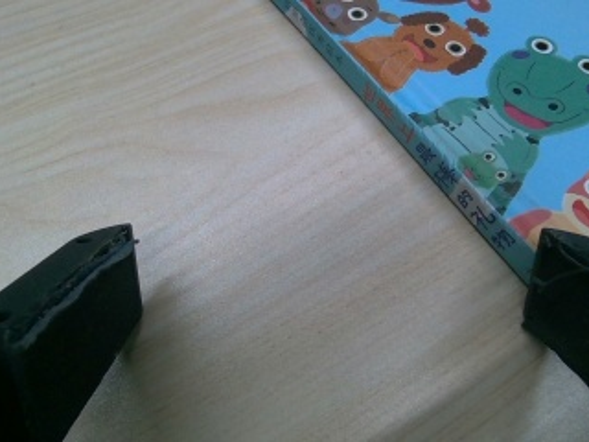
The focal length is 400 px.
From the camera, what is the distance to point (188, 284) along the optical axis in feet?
0.340

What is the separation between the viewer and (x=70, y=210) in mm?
113

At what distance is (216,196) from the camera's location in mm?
114

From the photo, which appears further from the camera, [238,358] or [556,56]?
[556,56]

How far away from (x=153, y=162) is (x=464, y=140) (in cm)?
9.0

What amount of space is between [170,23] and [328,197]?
0.091 meters

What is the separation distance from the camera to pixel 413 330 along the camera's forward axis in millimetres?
98

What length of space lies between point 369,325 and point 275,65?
9.0 cm

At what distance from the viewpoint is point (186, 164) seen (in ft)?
0.391

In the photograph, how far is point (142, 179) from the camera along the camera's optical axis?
117 mm

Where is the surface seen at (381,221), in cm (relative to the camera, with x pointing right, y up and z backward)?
(2.4, 0.0, -11.0)

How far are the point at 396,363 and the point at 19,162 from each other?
122 millimetres

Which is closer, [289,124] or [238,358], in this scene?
[238,358]

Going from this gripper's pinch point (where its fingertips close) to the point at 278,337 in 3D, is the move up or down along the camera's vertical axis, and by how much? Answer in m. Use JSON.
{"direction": "down", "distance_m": 0.021}

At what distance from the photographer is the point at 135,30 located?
0.472 feet

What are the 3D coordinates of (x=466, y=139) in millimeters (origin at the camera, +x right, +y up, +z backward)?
(48, 23, -111)

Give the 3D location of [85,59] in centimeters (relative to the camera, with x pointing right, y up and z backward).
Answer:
(-7.3, 5.6, -13.8)

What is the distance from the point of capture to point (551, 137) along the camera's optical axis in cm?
11.1

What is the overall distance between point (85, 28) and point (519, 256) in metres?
0.161

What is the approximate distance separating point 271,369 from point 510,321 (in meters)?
0.060

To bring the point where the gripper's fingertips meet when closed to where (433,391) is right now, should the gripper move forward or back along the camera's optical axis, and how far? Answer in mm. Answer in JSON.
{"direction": "back", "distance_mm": 22}

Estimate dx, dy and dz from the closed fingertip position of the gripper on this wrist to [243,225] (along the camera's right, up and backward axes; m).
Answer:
(-0.024, 0.006, 0.003)

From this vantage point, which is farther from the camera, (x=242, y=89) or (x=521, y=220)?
(x=242, y=89)

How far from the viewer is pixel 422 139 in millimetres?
112

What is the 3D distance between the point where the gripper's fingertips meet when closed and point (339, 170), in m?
0.023
